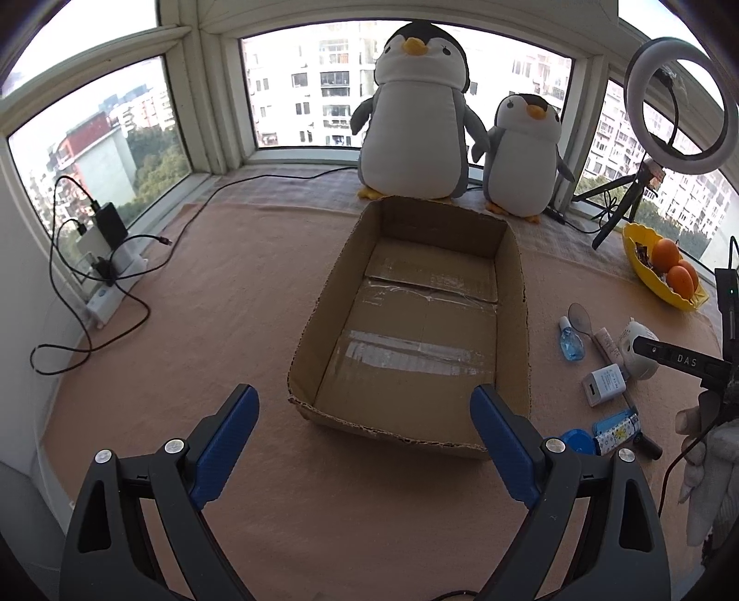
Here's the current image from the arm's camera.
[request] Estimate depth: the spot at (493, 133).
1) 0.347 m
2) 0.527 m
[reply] 1) 0.347 m
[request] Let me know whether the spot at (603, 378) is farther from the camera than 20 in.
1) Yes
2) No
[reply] 2) No
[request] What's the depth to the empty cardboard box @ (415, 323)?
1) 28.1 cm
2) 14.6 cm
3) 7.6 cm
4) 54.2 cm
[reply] 1) 28.1 cm
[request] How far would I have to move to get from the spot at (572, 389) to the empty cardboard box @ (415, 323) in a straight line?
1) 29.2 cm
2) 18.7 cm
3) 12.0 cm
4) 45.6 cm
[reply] 2) 18.7 cm
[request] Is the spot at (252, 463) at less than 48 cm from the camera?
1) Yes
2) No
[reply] 1) Yes
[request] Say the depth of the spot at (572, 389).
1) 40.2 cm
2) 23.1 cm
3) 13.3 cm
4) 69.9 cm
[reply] 2) 23.1 cm
